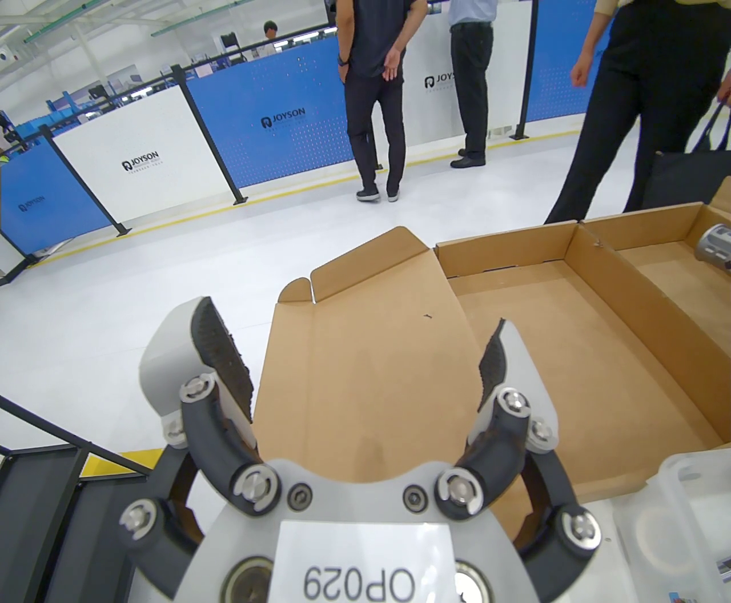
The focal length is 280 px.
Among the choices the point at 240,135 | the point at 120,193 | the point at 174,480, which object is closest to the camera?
the point at 174,480

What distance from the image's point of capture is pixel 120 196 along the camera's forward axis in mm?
2851

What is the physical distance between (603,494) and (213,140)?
3336mm

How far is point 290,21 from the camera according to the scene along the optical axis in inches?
111.28

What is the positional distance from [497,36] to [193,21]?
11.168 ft

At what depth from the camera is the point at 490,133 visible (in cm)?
259.8

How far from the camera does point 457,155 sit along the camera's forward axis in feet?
8.267

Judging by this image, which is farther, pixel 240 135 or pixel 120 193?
pixel 120 193

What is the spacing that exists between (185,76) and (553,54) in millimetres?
3147

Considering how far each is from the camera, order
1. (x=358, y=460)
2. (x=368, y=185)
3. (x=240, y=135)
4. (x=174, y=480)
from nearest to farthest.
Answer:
(x=174, y=480), (x=358, y=460), (x=368, y=185), (x=240, y=135)

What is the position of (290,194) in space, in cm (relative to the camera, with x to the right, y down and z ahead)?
(-65.5, -114.3, 273.0)

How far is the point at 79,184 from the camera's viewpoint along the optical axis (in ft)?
8.796

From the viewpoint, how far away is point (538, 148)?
7.577 feet

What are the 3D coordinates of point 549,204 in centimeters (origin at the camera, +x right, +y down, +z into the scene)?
(124.6, -67.0, 170.8)

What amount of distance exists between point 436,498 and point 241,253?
7.472 feet

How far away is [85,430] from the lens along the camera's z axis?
1245 mm

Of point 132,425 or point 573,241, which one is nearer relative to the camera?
point 573,241

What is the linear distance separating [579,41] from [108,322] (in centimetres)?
422.4

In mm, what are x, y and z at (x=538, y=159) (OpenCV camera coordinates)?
(1505, -1229, 2170)

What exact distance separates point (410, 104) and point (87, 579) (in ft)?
10.507

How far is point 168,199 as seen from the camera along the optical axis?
2953mm

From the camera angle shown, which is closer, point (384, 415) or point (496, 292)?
point (384, 415)

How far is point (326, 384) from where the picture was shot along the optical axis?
1.080 feet
